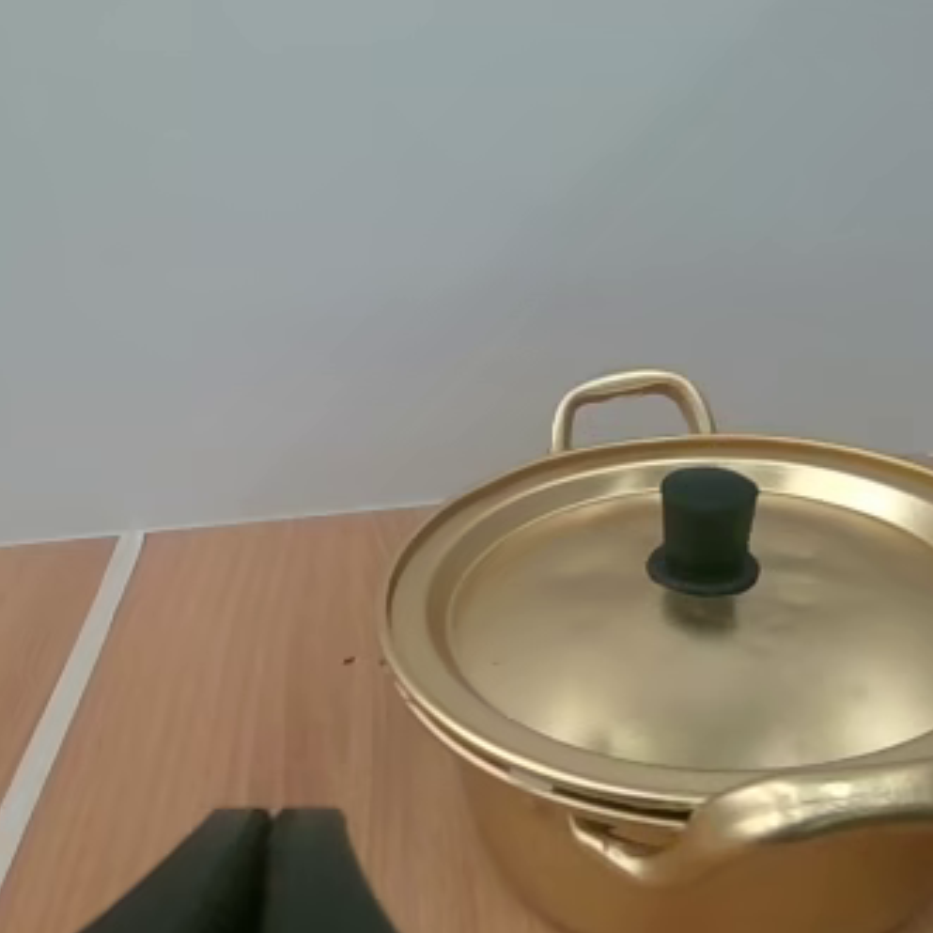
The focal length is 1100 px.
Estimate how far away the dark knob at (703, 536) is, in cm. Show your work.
Physical span ≈ 3.1 cm
Edge pixels: (703, 469), (703, 596)
Apparent span = 596 - 469 = 127 px
Distance = focal length × physical span / apparent span = 1100 × 3.1 / 127 = 26.9 cm
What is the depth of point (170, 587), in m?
0.462
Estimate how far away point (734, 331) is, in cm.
45.5
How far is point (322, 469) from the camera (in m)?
0.493
